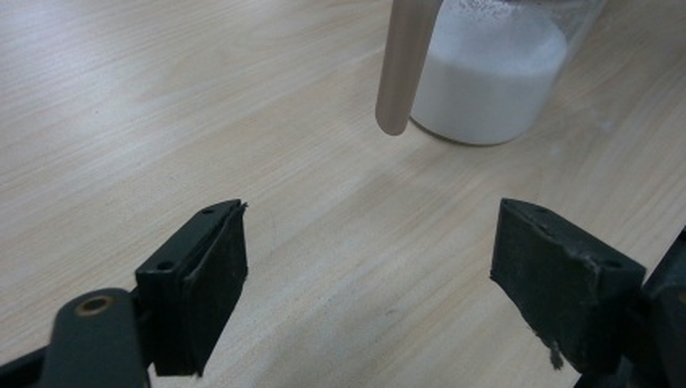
Along the optical axis, what's the offset from the spot at pixel (209, 251) to the jar seen at (489, 80) (m)?
0.085
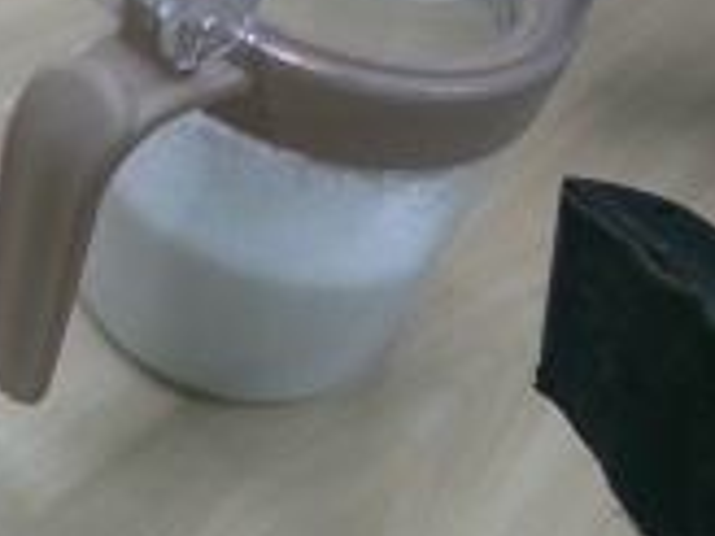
Along the optical axis, what's the offset from the jug seen at (316, 63) to the spot at pixel (63, 516) (m)?
0.046
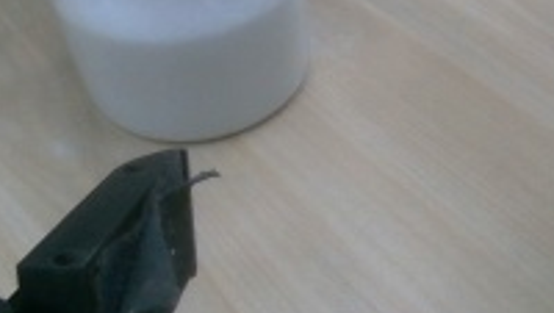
Along the optical axis, what's the offset from the spot at pixel (519, 275) to the spot at pixel (12, 90) (m)?
0.067
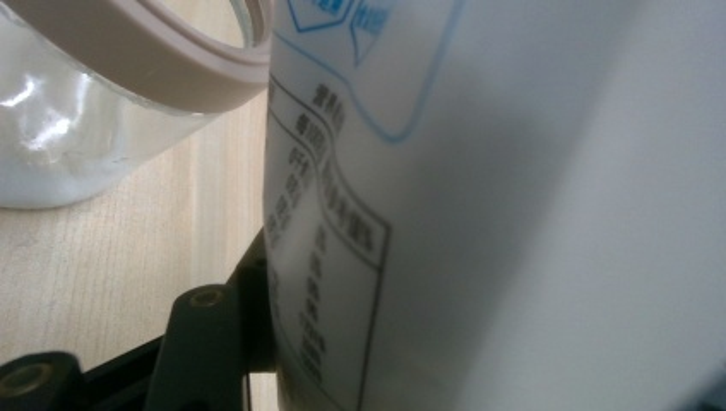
Along the optical axis, what's the offset from the spot at pixel (209, 137) to the spot at pixel (261, 105) (m)?
0.050
